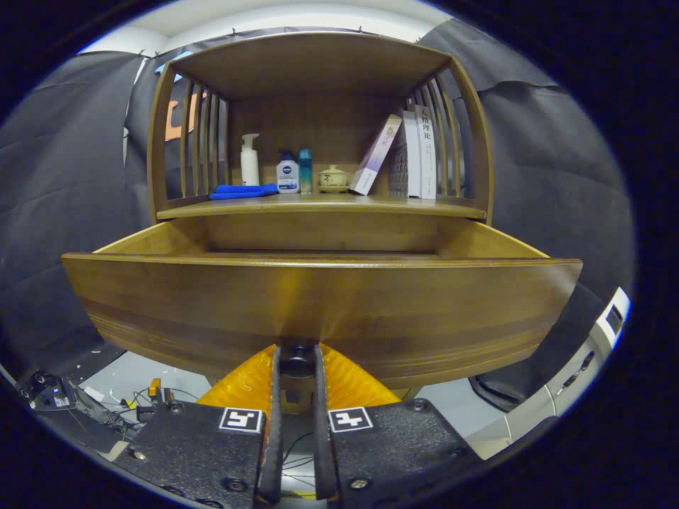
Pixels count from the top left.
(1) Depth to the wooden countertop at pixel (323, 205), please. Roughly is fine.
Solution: 12 inches
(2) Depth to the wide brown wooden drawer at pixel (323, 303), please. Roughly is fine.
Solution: 5 inches
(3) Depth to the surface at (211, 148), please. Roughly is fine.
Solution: 18 inches
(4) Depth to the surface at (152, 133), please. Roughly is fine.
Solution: 9 inches
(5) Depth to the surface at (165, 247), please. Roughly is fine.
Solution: 11 inches
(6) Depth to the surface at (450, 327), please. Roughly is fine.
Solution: 5 inches
